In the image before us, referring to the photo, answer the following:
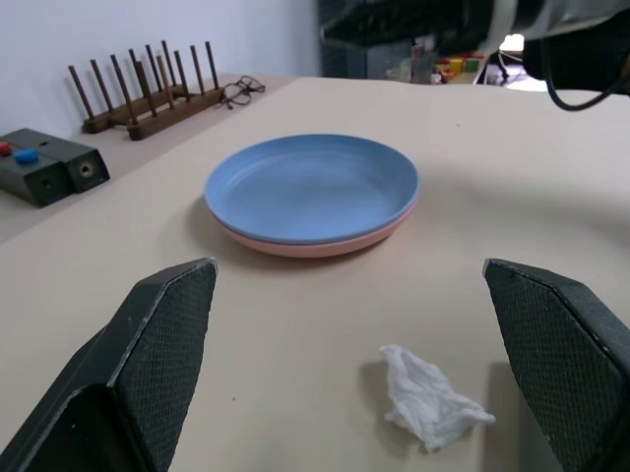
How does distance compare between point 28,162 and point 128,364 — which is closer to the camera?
point 128,364

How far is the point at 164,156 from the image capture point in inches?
19.80

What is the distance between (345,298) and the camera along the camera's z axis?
274mm

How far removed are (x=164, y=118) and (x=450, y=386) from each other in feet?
1.81

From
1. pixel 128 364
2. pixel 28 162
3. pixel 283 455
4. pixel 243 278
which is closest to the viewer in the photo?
pixel 128 364

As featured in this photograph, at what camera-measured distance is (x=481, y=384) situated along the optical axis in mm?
209

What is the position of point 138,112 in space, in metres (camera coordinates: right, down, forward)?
(-0.300, -0.214, 0.649)

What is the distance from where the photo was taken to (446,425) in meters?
0.19

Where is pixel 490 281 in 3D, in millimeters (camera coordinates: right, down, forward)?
(45, 11, 100)

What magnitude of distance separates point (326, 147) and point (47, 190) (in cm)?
30.9

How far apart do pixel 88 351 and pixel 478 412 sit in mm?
186

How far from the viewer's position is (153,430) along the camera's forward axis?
0.215ft

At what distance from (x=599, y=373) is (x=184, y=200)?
1.277 feet

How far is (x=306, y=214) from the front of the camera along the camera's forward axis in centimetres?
34.5

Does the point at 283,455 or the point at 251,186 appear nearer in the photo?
the point at 283,455

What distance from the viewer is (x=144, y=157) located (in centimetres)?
50.5

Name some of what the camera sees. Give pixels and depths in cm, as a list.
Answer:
- pink plate (304, 249): 28.0 cm

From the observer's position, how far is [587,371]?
0.06 meters
